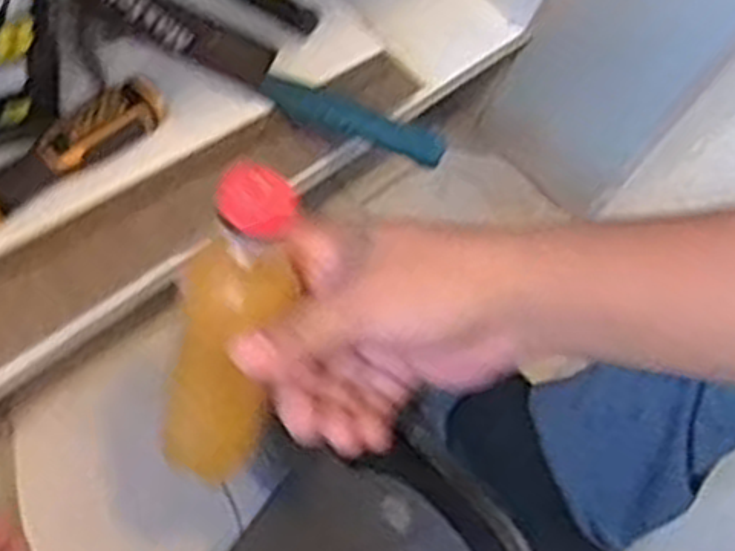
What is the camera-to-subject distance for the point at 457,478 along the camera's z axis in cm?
76.4

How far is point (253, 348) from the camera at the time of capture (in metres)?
0.49

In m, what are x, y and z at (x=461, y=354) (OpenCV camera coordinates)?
(0.038, 0.033, 0.506)

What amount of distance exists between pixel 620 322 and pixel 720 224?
0.05m

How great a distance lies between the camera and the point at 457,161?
0.98 meters

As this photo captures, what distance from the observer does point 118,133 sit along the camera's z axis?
671 mm

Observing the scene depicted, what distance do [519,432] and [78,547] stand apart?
300 mm

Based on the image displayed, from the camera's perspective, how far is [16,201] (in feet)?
2.14

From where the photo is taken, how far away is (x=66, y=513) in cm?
76.3

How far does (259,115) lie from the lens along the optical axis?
2.317ft

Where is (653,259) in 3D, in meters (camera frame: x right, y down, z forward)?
(0.106, -0.007, 0.463)

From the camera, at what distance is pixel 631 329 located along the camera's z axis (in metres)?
0.47

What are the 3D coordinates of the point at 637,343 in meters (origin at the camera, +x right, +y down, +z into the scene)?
(0.102, 0.025, 0.476)

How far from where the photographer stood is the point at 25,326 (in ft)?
2.14

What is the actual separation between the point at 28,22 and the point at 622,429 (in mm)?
425

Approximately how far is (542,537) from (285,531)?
7.65 inches
